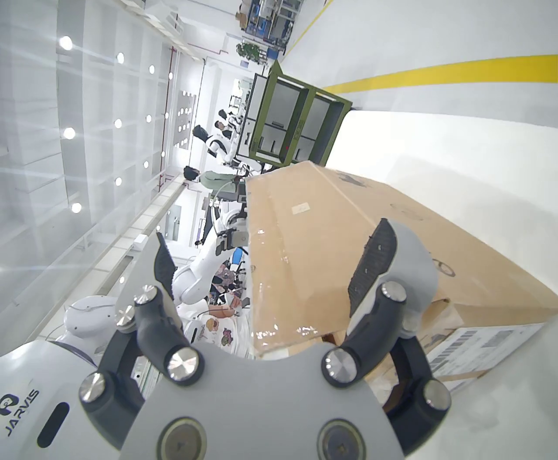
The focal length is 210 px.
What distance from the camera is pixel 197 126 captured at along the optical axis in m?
2.923

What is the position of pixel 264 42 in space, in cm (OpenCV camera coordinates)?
(-22.0, -434.5, 481.3)

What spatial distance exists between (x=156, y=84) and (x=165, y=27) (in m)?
1.457

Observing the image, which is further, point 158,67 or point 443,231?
point 158,67

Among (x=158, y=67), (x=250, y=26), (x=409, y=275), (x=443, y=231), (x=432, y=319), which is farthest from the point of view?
(x=158, y=67)

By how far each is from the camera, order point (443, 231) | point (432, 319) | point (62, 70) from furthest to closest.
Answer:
point (62, 70) → point (443, 231) → point (432, 319)

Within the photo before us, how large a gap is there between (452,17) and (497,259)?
1538mm

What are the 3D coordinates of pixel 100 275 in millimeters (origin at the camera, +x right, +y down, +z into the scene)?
(-4288, 1342, 4969)

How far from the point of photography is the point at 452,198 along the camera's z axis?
10.32 inches

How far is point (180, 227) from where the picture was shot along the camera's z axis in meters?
6.449

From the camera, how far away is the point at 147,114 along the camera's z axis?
5.701 metres

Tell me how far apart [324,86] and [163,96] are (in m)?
5.766

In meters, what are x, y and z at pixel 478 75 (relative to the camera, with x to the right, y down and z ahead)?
(0.905, -0.648, 0.809)

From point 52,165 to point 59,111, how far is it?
3.971ft

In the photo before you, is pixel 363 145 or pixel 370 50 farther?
pixel 370 50

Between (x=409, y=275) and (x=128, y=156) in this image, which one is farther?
(x=128, y=156)

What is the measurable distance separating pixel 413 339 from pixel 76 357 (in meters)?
0.592

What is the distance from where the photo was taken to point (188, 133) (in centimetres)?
652.5

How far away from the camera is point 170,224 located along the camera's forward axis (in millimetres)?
6406

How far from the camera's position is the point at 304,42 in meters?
3.541

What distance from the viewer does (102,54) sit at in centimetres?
392.9

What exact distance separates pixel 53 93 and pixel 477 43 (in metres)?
5.709

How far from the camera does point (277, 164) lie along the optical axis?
1837mm
